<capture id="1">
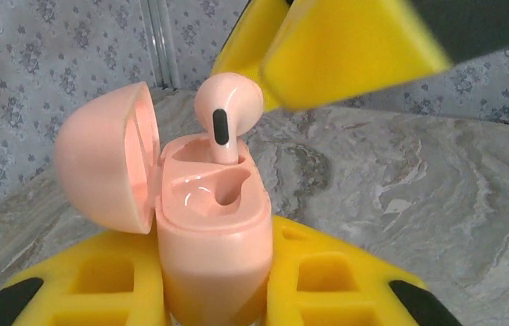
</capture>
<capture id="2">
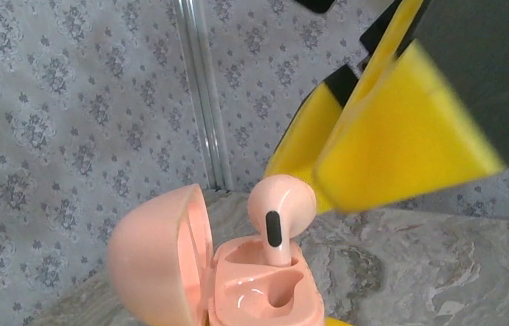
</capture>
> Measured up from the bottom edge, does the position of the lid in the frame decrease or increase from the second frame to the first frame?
increase
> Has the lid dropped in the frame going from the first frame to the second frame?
yes
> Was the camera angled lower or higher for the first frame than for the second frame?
lower
